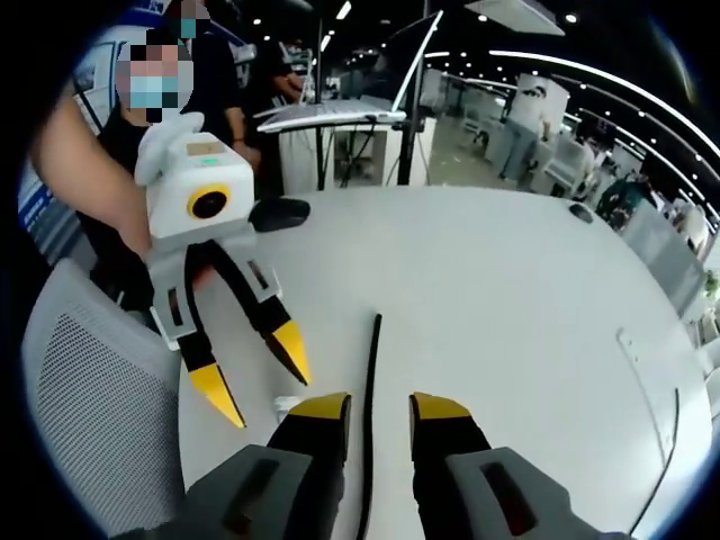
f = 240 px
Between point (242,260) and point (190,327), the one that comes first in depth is point (190,327).
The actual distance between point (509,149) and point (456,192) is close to 302.0 cm.
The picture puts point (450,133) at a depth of 379.2 cm.
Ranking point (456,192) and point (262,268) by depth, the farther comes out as point (456,192).
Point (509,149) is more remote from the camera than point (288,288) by 219.3 cm.
